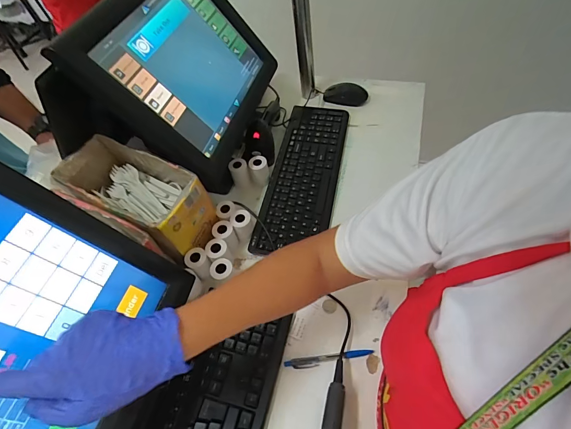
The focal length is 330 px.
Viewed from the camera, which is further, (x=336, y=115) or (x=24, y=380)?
(x=336, y=115)

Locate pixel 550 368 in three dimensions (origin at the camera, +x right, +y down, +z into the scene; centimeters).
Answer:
(15.4, 8.9, 18.9)

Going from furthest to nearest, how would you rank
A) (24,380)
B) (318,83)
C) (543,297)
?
(318,83), (24,380), (543,297)

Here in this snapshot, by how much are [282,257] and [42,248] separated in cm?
25.9

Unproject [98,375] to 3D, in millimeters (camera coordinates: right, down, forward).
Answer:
(-156, 134, 272)

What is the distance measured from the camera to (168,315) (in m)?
0.32

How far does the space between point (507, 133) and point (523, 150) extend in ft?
0.07

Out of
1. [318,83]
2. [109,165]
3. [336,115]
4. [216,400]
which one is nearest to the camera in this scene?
[216,400]

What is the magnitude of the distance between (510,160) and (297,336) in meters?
0.41

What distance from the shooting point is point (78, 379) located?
0.27 metres

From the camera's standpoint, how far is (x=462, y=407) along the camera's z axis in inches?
9.49

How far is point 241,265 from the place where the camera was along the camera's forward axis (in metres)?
0.61

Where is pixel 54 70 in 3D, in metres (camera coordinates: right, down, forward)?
(-0.322, -0.199, 0.454)

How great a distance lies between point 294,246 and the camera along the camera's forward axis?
393mm

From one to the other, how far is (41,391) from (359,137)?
69.5 centimetres

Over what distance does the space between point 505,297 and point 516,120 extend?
0.12 m

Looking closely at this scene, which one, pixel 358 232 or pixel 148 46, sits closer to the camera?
pixel 358 232

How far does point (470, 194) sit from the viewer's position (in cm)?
23.3

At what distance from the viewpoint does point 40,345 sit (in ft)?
1.10

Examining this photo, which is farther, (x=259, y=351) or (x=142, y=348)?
(x=259, y=351)

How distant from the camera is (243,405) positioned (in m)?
0.46

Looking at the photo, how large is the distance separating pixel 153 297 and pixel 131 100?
0.29m

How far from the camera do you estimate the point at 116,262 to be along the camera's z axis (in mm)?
400
